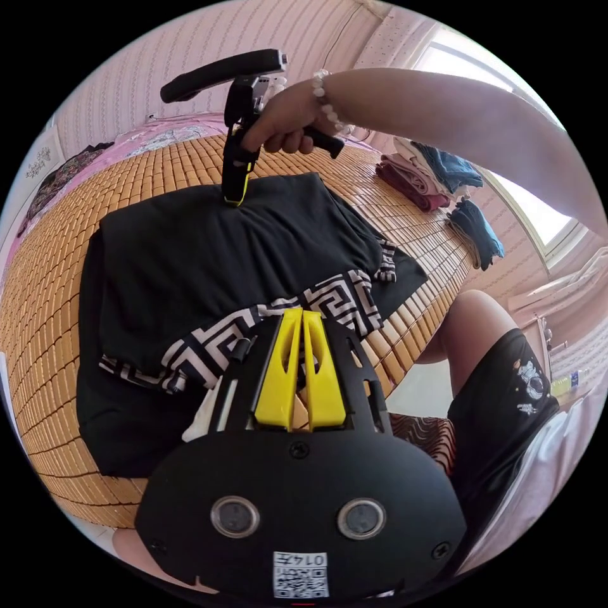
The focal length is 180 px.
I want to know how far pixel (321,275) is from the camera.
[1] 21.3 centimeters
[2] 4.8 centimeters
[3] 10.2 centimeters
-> [1] 21.3 centimeters
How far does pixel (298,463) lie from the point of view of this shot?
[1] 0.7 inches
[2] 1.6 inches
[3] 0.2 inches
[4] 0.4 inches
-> [2] 1.6 inches
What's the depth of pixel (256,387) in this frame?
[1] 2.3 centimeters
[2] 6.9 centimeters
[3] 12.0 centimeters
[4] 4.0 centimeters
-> [2] 6.9 centimeters
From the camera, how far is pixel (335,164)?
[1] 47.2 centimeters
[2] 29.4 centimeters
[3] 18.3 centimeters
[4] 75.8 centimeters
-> [1] 47.2 centimeters
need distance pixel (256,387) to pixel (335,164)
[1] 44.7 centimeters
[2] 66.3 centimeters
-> [2] 66.3 centimeters
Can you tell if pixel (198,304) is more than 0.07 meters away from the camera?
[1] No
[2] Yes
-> [2] Yes
